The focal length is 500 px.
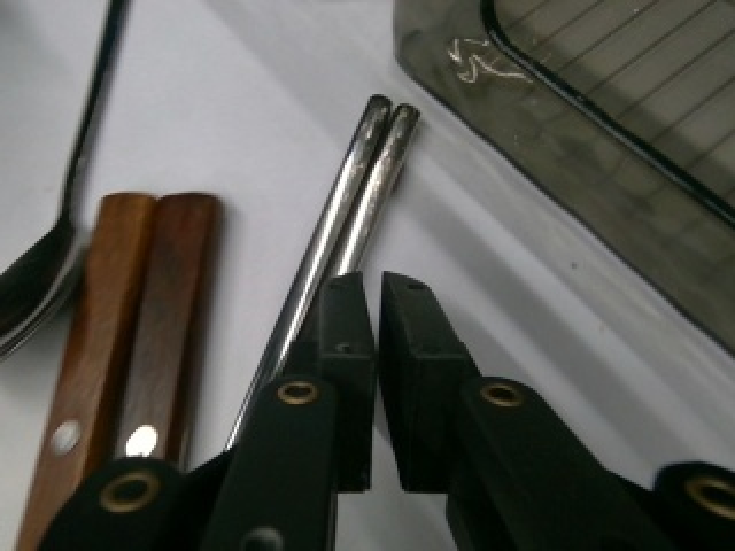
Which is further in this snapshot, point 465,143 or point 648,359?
point 465,143

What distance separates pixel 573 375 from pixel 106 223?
11.6cm

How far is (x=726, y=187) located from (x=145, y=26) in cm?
17.4

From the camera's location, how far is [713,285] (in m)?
0.102

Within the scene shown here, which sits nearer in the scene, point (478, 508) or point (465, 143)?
point (478, 508)

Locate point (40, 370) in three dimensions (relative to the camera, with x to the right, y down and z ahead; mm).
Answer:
(-83, 24, 118)

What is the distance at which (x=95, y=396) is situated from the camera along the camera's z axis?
0.104m

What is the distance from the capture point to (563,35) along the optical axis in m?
0.141

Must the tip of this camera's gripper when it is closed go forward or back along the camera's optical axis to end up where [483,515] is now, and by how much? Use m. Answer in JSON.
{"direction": "back", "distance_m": 0.054}

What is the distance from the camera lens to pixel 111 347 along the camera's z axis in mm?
108

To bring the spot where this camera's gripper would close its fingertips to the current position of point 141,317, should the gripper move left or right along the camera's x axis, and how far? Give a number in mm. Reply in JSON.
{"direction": "left", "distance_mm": 51}

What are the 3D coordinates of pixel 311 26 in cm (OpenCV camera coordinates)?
(-1.8, -7.8, 15.5)

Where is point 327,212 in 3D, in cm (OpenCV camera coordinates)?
(-1.1, -1.6, 13.0)

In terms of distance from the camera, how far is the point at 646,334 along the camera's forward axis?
115 mm

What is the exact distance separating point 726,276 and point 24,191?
0.174m

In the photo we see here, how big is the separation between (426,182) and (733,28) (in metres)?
0.093

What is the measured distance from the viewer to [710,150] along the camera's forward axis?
12.8cm

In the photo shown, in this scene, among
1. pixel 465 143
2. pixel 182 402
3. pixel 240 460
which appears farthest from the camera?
pixel 465 143

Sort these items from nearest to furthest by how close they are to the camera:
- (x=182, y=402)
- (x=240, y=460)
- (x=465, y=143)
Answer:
(x=240, y=460), (x=182, y=402), (x=465, y=143)

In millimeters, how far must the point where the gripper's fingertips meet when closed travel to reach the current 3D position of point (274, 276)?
26

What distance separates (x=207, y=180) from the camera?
0.447 feet

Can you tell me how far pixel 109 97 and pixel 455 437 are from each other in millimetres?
147

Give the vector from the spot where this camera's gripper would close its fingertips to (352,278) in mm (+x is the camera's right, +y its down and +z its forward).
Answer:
(-1, -6, -17)

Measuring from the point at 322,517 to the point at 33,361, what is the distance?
10.8cm

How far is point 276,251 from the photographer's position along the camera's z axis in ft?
0.416

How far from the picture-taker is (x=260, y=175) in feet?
0.445

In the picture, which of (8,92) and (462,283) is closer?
(462,283)
